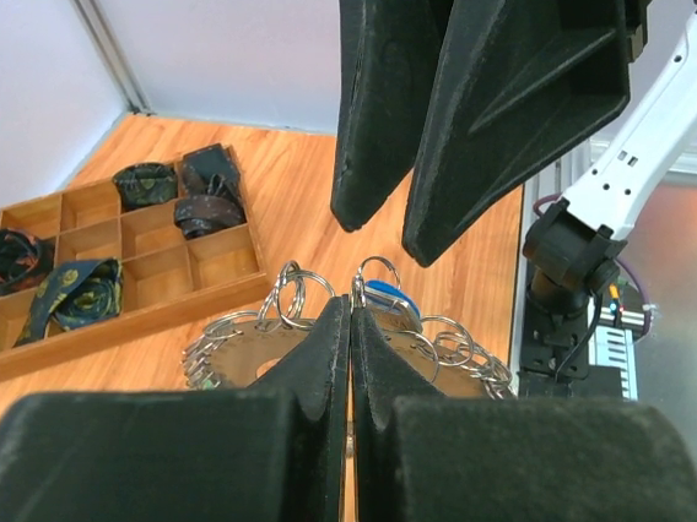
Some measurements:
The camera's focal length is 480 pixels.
> Where along the depth axis is the spot at (265, 99), counting from the camera?
It's roughly 84.3 cm from the lens.
> Give me the depth of the spot at (374, 233).
I'd say 65.8 cm.
> What's the as-the-crow-flies distance from the spot at (36, 68) to the spot at (374, 233)?
Approximately 57.7 cm.
